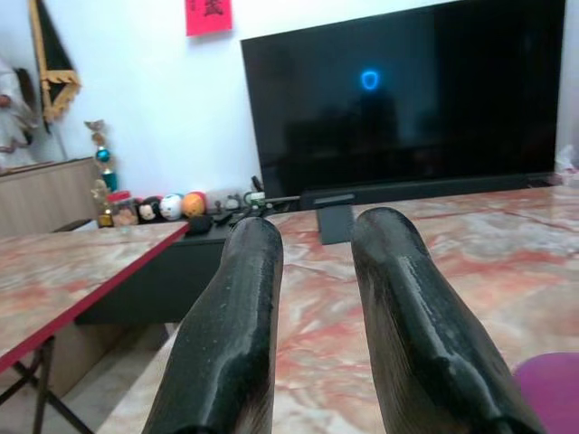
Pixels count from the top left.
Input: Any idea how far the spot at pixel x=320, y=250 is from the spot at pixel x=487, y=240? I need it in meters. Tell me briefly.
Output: Roughly 0.268m.
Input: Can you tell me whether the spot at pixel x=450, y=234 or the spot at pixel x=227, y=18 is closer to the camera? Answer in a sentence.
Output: The spot at pixel x=450, y=234 is closest.
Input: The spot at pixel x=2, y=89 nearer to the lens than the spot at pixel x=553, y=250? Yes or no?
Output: no
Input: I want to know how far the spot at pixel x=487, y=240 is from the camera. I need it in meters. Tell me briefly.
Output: Approximately 0.575m.
